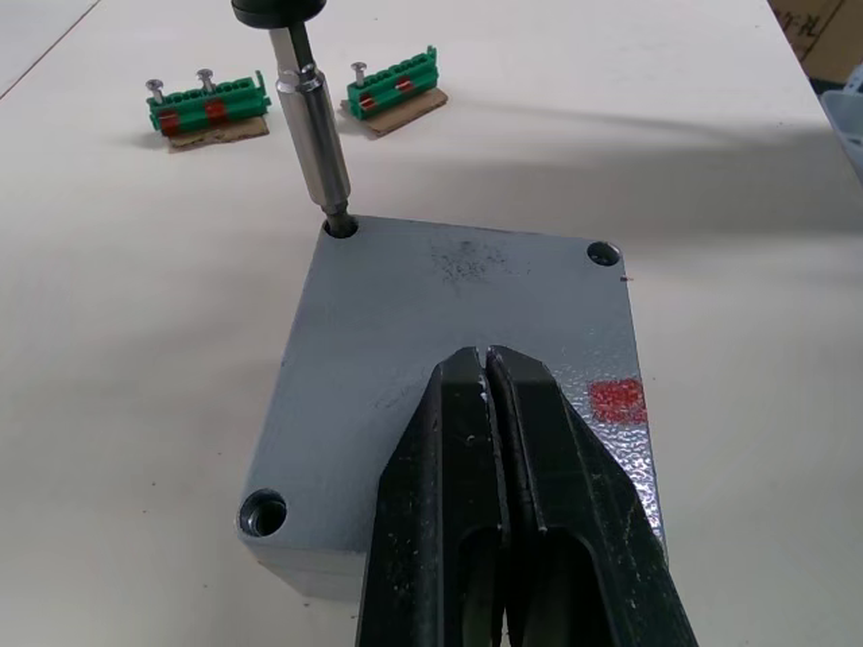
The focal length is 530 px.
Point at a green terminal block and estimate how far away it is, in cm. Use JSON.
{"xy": [391, 86], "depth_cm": 23.8}
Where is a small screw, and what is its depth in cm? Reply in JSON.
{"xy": [154, 84], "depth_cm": 21.5}
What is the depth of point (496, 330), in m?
0.110
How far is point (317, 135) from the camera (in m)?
0.110
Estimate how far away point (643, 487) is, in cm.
9.0
